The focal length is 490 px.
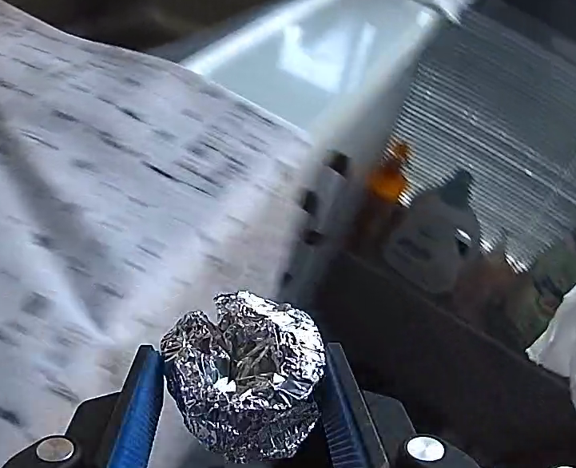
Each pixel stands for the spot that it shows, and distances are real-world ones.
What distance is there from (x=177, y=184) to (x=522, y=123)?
28.25 inches

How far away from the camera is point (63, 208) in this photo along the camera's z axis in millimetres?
202

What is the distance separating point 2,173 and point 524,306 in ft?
2.846

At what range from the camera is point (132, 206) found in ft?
0.690

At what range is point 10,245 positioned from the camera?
18.5 cm

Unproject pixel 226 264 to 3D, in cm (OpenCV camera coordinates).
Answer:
(-2.9, 1.5, 23.5)

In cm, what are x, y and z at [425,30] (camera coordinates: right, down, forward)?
(13.8, -19.7, 43.9)

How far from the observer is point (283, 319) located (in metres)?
0.121

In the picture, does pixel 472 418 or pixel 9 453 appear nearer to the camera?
pixel 9 453

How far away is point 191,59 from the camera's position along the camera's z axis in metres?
0.295

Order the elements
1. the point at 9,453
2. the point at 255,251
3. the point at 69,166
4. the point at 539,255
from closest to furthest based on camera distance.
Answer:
1. the point at 9,453
2. the point at 69,166
3. the point at 255,251
4. the point at 539,255

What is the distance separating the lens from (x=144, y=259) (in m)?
0.195

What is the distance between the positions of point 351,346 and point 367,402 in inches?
42.33

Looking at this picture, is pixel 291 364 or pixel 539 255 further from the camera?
pixel 539 255

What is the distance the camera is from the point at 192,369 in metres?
0.110

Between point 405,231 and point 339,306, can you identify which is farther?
point 339,306

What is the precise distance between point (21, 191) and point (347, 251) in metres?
0.790

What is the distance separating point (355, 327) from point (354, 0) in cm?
78.8

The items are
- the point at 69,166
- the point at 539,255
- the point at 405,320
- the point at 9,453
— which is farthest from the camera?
the point at 405,320

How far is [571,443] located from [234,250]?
1094mm

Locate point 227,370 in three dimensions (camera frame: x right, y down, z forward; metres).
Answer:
(-0.014, 0.031, 0.110)

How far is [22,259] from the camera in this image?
18.2 cm

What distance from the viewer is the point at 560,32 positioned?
626 mm
